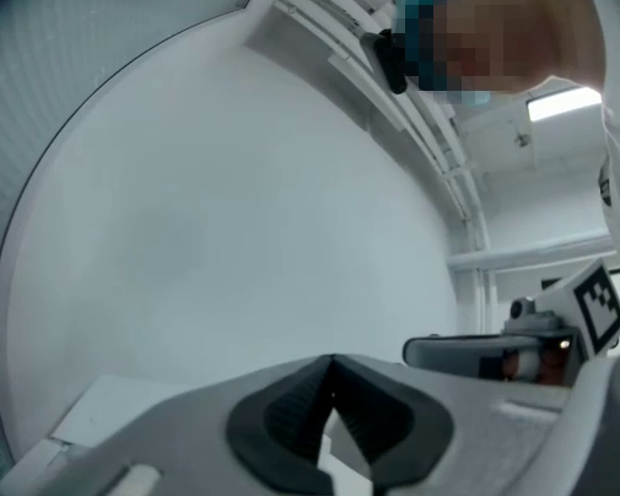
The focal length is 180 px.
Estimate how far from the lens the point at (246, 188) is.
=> 672 millimeters.
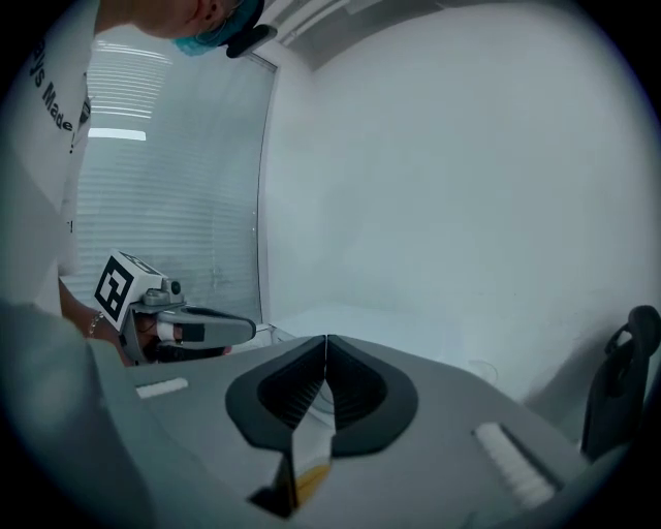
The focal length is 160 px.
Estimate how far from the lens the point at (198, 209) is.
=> 411 millimeters.
